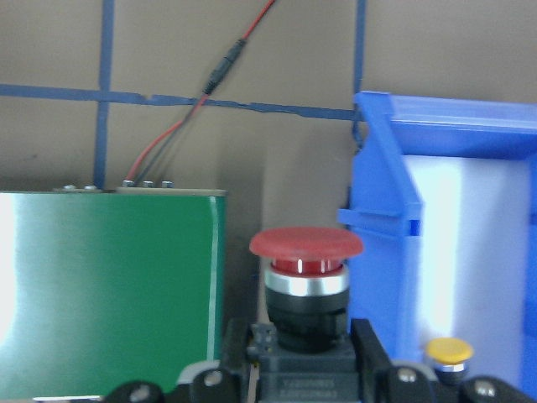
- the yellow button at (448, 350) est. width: 0.04 meters
